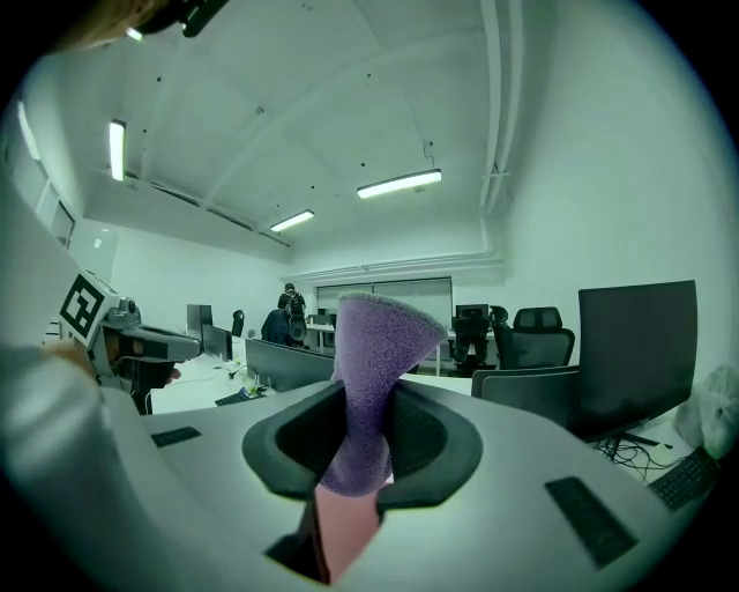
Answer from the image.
- estimated depth of the point at (238, 279) (meters): 3.53
- the cloth at (366, 383) camera depth (meters): 0.08
- measured depth of the point at (516, 259) (meters): 2.12
- depth reading for the point at (418, 281) (meters): 3.61
- depth to the point at (469, 235) (meters): 2.67
- farthest of the point at (402, 183) and the point at (318, 346): point at (318, 346)
